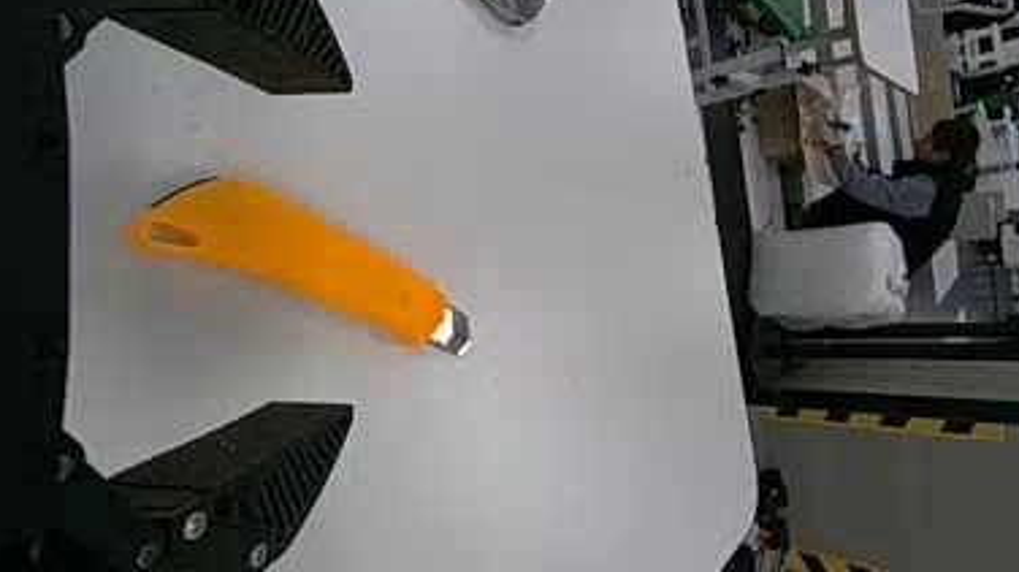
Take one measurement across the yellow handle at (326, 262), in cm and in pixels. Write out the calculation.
Physical span: about 12.0 cm
Endpoints: (159, 203), (446, 304)
Span in pixels = sqrt((446 - 159)^2 + (304 - 203)^2) = 304 px
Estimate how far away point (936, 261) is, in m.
6.047
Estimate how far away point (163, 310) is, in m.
0.199
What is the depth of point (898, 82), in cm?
127.1
